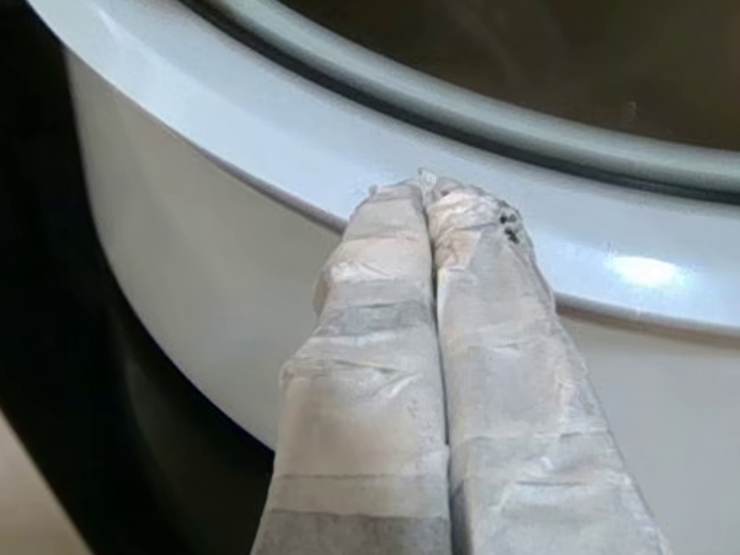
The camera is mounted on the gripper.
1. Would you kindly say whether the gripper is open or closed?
It is closed.
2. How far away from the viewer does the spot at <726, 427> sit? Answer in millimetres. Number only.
194
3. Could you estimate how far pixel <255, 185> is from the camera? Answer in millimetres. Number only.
172
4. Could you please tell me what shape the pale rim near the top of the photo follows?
It follows a smooth, rounded curve.
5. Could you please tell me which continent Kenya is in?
It's in Africa.
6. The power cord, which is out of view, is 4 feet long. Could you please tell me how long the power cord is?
The power cord is 4 feet long.
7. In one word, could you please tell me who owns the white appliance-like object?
Unknown
